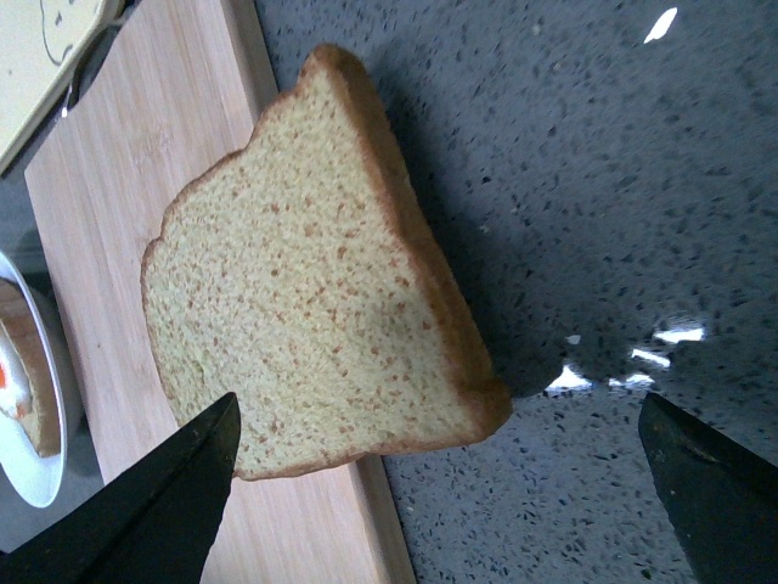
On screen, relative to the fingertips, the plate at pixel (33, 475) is lower.
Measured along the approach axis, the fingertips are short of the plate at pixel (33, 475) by 16.8 centimeters.
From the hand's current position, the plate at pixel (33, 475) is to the left.
